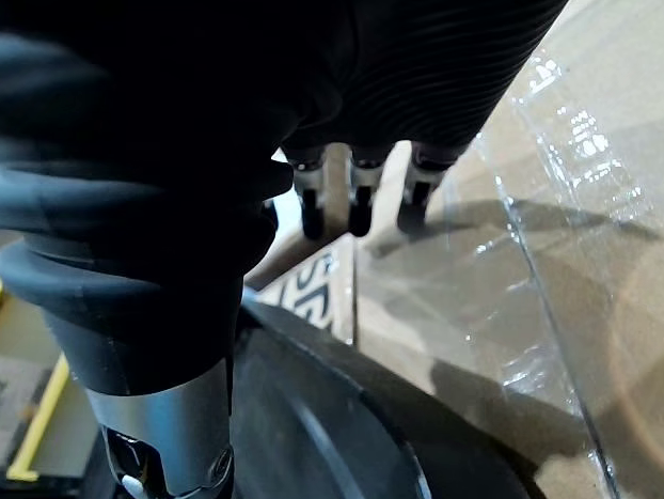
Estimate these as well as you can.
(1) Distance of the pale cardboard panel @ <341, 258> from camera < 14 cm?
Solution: Nope
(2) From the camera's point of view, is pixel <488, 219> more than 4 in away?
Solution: Yep
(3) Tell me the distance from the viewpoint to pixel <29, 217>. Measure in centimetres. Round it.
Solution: 5 cm
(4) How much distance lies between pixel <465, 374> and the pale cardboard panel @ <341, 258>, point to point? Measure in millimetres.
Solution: 135 mm
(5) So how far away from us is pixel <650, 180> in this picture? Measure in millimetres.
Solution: 131 mm
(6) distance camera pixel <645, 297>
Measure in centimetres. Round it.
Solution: 11 cm
